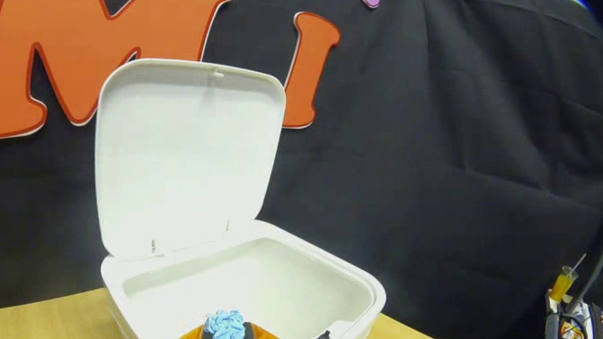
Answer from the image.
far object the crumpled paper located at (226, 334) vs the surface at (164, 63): surface at (164, 63)
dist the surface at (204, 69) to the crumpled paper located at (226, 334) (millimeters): 218
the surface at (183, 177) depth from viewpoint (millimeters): 241
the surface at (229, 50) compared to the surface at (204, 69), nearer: surface at (204, 69)
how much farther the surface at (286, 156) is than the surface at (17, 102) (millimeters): 402
